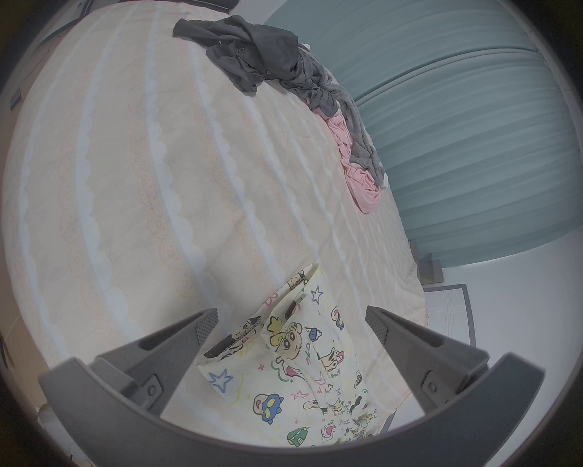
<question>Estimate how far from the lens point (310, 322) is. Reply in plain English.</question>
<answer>Somewhere near 16.8 cm.</answer>
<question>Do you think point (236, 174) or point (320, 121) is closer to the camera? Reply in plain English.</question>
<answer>Point (236, 174), it seems.</answer>
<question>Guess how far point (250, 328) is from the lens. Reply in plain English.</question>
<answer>14.5 cm.</answer>
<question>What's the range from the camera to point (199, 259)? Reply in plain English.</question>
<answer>Approximately 13.3 cm.</answer>
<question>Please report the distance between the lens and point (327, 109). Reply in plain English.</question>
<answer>The depth is 37.9 cm.</answer>
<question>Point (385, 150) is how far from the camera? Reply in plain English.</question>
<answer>I'd estimate 109.5 cm.</answer>
